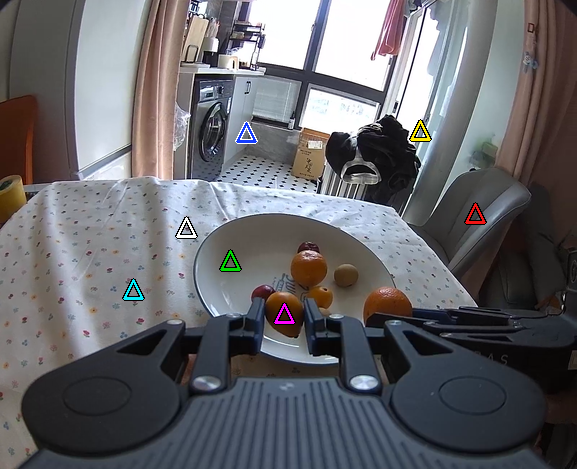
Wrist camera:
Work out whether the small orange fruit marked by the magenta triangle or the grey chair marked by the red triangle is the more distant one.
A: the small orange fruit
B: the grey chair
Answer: B
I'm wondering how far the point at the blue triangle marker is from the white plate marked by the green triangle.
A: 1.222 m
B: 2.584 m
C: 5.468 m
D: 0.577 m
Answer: B
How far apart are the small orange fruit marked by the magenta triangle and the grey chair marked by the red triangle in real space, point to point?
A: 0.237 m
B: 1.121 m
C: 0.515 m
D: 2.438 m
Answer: B
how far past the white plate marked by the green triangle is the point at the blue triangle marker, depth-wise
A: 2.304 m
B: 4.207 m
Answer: A
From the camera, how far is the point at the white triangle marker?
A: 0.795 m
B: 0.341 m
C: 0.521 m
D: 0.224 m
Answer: B
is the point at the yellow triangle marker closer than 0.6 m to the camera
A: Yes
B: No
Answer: B
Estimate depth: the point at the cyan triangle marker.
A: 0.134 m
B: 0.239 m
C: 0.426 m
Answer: B
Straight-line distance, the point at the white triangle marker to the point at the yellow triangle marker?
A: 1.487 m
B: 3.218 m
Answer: A
